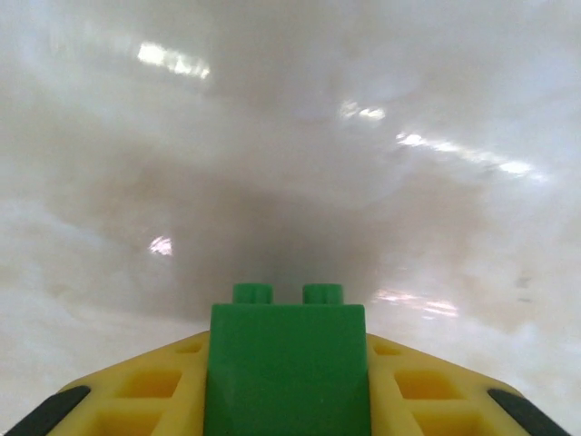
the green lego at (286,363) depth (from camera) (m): 0.074
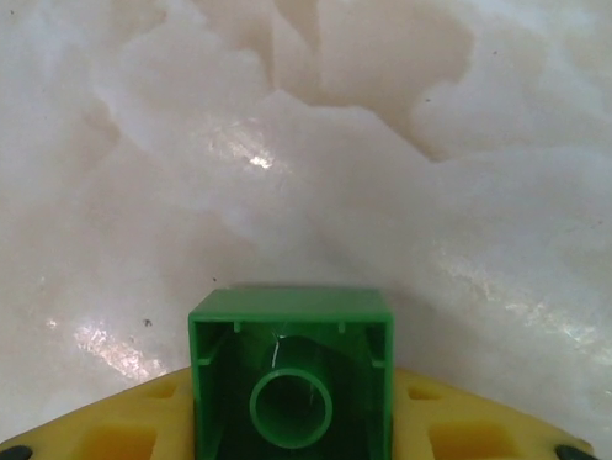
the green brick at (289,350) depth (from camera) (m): 0.083
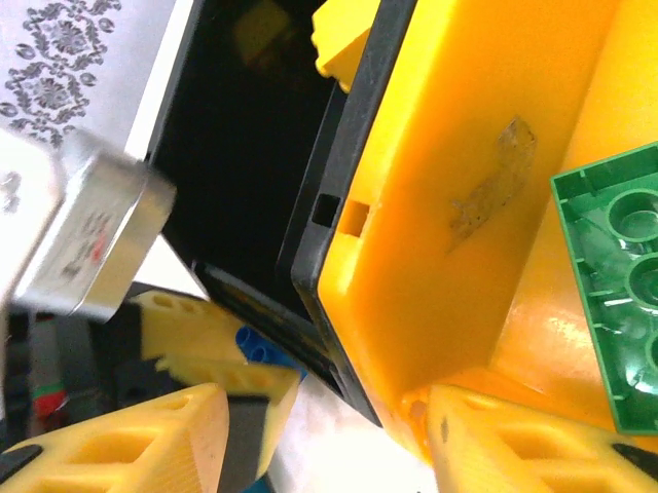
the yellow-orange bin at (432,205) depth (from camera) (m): 0.093
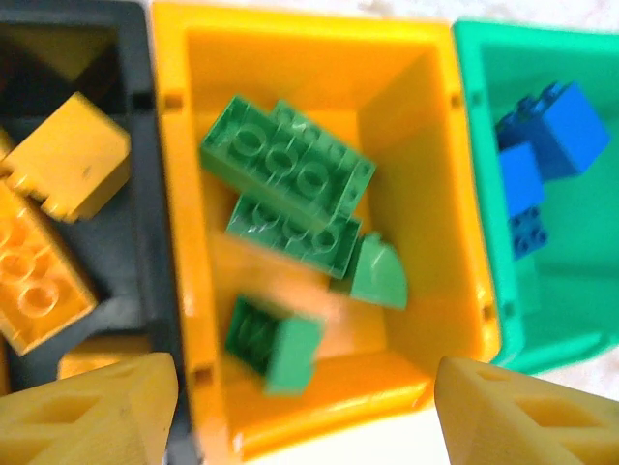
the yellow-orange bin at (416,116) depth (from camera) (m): 0.174
